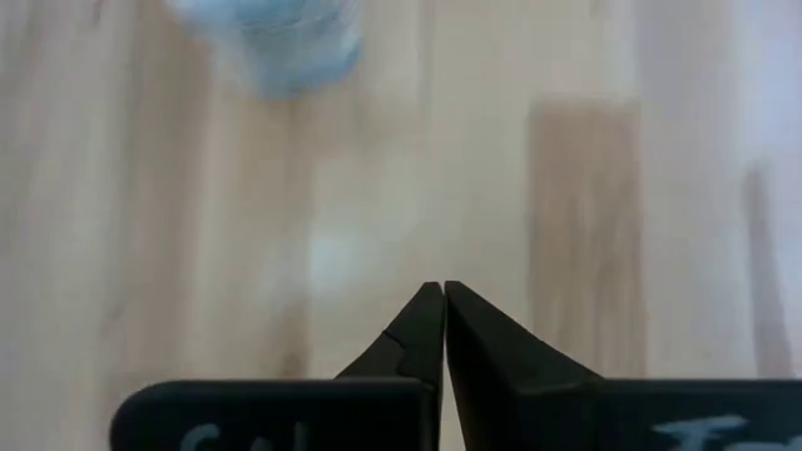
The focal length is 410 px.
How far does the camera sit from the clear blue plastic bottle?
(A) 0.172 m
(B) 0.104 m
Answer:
A
